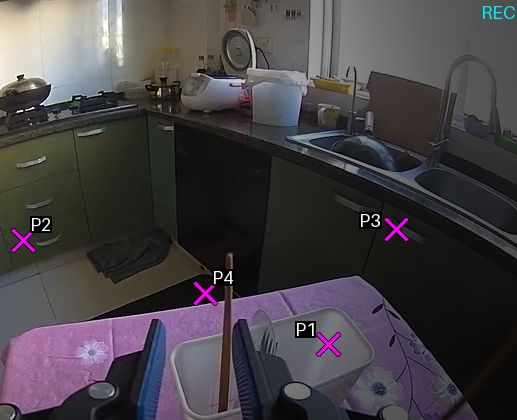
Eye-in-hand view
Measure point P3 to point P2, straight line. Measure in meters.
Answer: I'd say 1.62 m.
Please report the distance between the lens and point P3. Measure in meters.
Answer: It's about 0.74 m away.
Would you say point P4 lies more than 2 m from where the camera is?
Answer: no
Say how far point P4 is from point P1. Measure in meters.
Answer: 1.31 m or so.
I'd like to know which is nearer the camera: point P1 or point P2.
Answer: Point P1, I think.
